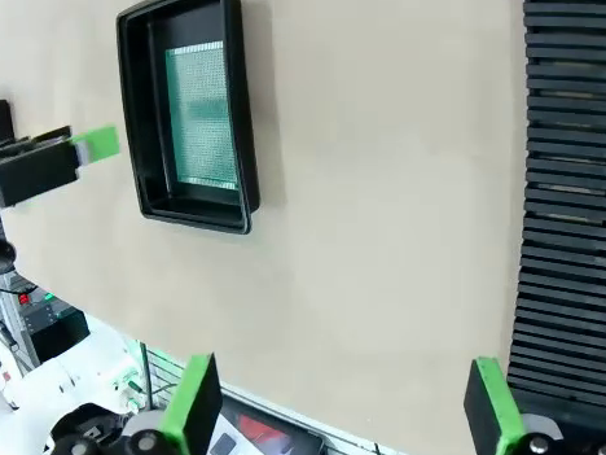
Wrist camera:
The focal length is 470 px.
Between the tray at 136,109 and the point at 478,272, the one more in the foreground is the point at 478,272.
Along the camera's viewing axis, the point at 434,71 is 25 centimetres out.
The point at 557,178 appears at a camera distance of 21 centimetres.
As the crow flies, the point at 386,113 to the tray at 136,109 is 23 centimetres.
Measured in 3D, the distance from the point at 434,71 to the point at 478,272 is 13 centimetres.
From the lens, the point at 549,110 is about 20 centimetres away.
Between the point at 557,178 and the point at 549,110, the distance is 3 centimetres.
Seen from the camera, the point at 426,197 lies at a depth of 28 centimetres.
